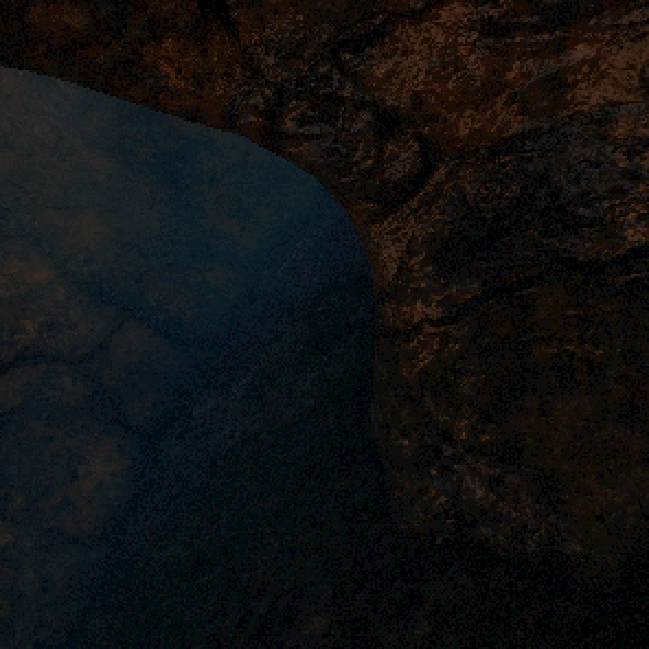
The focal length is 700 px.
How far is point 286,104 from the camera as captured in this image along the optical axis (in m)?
3.04

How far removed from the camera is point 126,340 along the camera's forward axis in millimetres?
8505

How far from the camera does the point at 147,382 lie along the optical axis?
815cm

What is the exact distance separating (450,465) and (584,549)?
0.72 m

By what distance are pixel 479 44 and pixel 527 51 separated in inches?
8.0

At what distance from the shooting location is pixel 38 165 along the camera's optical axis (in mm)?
8952

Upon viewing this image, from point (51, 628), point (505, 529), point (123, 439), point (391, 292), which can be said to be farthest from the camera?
point (123, 439)

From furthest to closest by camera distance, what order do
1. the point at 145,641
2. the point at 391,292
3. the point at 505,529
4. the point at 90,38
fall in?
1. the point at 145,641
2. the point at 391,292
3. the point at 505,529
4. the point at 90,38

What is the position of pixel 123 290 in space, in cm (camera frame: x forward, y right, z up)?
(927, -265, 49)

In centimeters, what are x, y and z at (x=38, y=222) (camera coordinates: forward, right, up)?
(897, -371, 136)

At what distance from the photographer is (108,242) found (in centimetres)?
937

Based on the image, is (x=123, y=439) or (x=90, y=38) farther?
(x=123, y=439)

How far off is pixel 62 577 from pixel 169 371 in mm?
2603

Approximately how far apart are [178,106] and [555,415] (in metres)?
2.12

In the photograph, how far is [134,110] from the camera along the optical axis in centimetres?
1087

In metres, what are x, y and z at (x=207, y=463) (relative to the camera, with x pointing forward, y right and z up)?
(6.76, -1.09, -1.25)

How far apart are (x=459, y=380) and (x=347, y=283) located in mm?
3833

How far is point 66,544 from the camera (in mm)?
6760

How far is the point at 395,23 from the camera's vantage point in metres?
2.85

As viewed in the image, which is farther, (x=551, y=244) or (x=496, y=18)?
(x=551, y=244)

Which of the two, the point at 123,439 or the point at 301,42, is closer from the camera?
the point at 301,42

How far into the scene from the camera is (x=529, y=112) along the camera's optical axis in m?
3.02

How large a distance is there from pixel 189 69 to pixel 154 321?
672 cm
